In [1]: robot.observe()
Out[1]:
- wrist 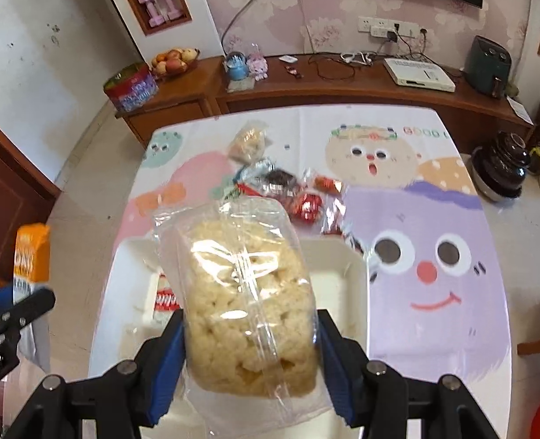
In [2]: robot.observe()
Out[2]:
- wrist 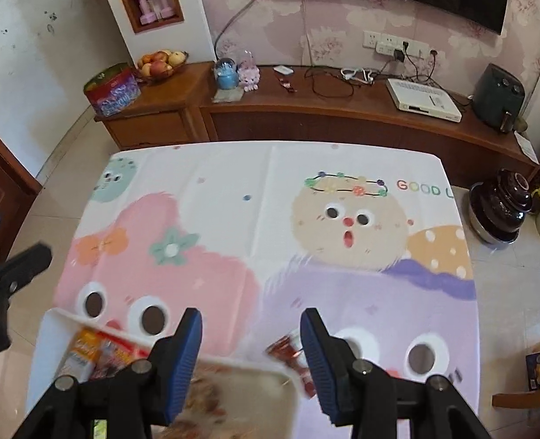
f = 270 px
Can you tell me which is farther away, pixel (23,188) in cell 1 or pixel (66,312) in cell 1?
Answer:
pixel (23,188) in cell 1
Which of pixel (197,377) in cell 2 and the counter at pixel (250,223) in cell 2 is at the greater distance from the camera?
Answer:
the counter at pixel (250,223) in cell 2
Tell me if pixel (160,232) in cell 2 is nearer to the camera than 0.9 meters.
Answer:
yes
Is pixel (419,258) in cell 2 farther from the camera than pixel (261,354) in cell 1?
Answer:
yes
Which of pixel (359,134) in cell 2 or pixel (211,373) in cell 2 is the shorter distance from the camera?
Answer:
pixel (211,373) in cell 2
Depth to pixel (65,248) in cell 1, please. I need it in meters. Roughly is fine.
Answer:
around 1.33 meters
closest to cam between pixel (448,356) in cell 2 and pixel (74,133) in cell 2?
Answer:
pixel (448,356) in cell 2
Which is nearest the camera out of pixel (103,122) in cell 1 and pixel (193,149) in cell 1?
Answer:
pixel (193,149) in cell 1
